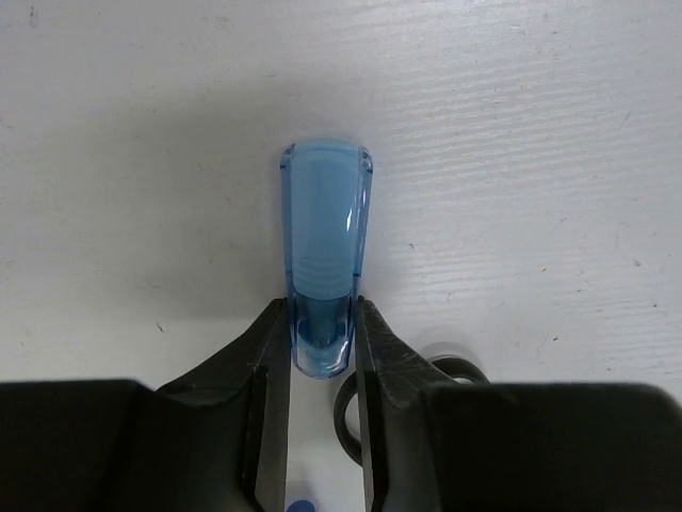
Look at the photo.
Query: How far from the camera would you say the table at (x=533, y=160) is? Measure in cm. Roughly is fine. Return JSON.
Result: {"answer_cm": 13}
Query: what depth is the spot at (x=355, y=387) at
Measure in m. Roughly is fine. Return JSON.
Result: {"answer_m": 0.16}
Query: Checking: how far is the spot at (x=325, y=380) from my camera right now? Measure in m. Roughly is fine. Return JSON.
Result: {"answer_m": 0.16}
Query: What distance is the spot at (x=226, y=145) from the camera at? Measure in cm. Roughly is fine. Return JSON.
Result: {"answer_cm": 13}
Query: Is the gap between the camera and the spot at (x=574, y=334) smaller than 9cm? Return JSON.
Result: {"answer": false}
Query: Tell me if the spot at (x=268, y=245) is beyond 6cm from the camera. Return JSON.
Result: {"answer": true}
